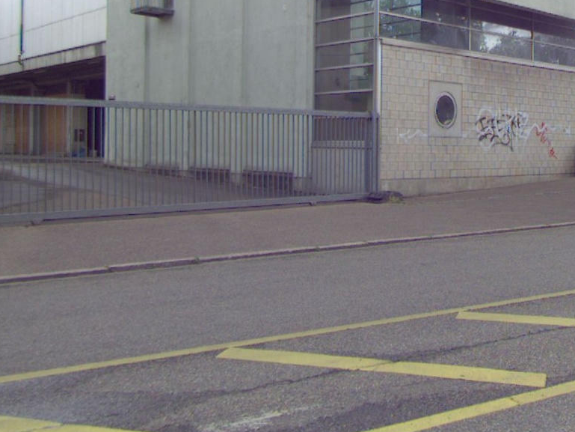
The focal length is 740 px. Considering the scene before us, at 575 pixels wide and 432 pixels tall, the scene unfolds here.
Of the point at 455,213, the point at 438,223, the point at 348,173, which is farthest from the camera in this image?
the point at 348,173

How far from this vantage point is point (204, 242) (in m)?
10.6

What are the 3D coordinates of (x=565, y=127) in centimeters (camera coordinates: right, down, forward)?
(888, -265, 2247)

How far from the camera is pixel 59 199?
15484mm

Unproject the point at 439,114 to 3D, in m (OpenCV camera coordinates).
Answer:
(4.02, -2.55, 18.94)

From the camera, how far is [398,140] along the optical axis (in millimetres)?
17860

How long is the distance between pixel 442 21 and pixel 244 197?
24.5ft

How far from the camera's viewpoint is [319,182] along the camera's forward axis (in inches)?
743

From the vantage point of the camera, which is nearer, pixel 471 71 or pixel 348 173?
pixel 348 173

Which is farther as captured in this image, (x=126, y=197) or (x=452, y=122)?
(x=452, y=122)

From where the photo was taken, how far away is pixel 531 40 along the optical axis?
69.3 ft

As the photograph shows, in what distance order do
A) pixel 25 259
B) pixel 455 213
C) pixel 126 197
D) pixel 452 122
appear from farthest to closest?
1. pixel 452 122
2. pixel 126 197
3. pixel 455 213
4. pixel 25 259

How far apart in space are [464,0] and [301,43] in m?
4.60

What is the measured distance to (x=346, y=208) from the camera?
47.0 ft

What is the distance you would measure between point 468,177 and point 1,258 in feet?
43.5

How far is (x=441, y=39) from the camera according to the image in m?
18.7

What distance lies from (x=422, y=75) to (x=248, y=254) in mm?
10036

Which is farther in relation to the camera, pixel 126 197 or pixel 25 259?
pixel 126 197

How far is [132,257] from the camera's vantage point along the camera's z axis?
9.53 m

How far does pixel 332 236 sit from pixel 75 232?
370 cm

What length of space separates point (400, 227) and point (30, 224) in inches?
224

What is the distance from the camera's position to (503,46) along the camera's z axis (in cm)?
2024

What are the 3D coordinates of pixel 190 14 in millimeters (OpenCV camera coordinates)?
(-3040, -6134, 23457)
